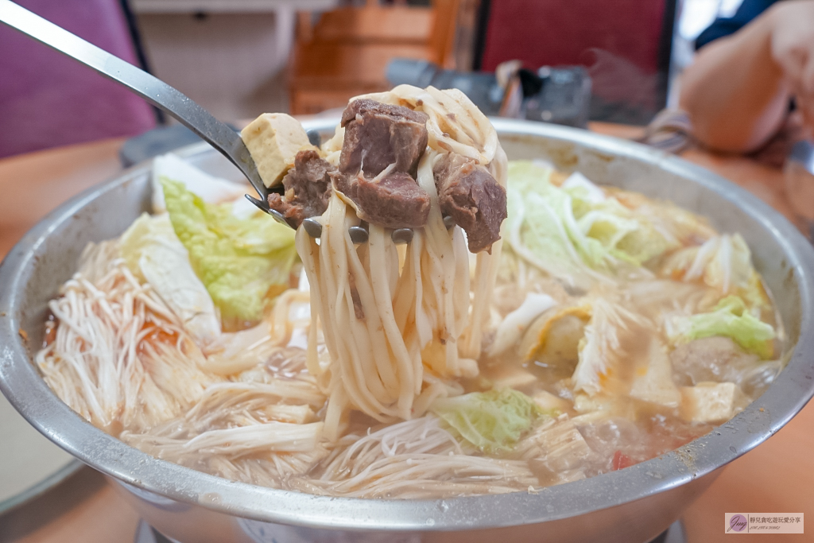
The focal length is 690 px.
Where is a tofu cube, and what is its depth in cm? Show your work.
Pixel: (274, 145)
Endpoints: (269, 187), (279, 113)
Apparent size = √((279 − 269)² + (187 − 113)²) = 75 px
True size ≈ 3.1 cm
Depth = focal length × true size / apparent size = 690 × 3.1 / 75 = 28.5 cm
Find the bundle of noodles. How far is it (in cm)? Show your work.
Pixel: (418, 283)
Endpoints: (379, 420), (431, 88)
Apparent size = √((431 − 379)² + (420 − 88)²) = 336 px
True size ≈ 13.4 cm
Depth = focal length × true size / apparent size = 690 × 13.4 / 336 = 27.5 cm
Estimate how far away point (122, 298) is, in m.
0.37
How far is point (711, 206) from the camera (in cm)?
42.5
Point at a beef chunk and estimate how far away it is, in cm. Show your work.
Pixel: (377, 154)
Endpoints: (373, 100), (394, 227)
Apparent size = √((394 − 373)² + (227 − 100)²) = 129 px
True size ≈ 4.8 cm
Depth = focal length × true size / apparent size = 690 × 4.8 / 129 = 25.7 cm
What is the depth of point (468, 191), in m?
0.25
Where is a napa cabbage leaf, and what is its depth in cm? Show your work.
Pixel: (575, 226)
Endpoints: (507, 198), (653, 257)
Apparent size = √((653 − 507)² + (257 − 198)²) = 157 px
True size ≈ 9.6 cm
Depth = focal length × true size / apparent size = 690 × 9.6 / 157 = 42.2 cm
